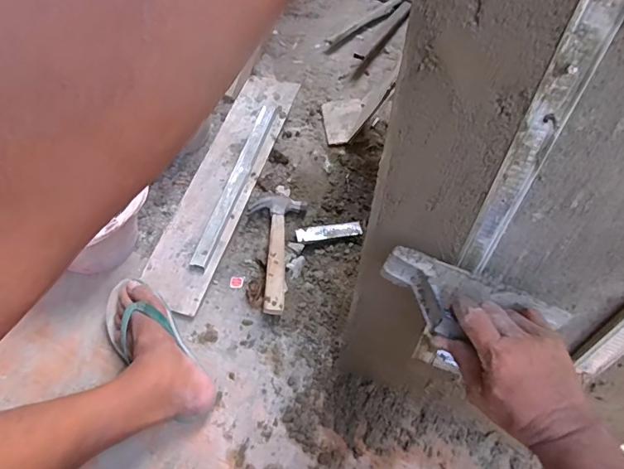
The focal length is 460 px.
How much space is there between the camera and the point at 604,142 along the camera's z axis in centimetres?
36.9

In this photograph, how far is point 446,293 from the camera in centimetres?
49.6

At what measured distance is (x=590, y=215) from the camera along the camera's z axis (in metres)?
0.419

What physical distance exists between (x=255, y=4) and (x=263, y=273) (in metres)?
0.745

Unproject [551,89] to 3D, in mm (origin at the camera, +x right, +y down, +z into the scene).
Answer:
(179, -108, 343)

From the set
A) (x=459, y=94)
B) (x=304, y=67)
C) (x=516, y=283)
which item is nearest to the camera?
(x=459, y=94)

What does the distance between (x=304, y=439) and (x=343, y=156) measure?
0.594 meters

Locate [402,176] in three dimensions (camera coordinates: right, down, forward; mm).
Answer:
(91, -58, 460)

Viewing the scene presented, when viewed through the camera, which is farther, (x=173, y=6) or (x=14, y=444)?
(x=14, y=444)

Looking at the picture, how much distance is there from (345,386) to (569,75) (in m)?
0.594

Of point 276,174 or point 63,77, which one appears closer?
point 63,77

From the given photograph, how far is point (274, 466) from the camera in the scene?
0.708 m

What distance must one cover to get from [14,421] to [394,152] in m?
0.545

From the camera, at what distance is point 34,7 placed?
0.129 m

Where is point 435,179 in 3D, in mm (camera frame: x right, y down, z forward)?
(120, -53, 446)

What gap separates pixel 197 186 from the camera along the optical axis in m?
0.983

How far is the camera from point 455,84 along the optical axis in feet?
1.217

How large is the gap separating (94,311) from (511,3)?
2.679 feet

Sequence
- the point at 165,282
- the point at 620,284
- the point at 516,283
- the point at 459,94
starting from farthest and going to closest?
the point at 165,282 > the point at 516,283 > the point at 620,284 > the point at 459,94

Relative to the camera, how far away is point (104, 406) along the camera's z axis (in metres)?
0.621

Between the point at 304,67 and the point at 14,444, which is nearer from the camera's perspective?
the point at 14,444

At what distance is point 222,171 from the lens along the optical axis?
39.21 inches

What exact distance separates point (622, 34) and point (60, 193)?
357 mm
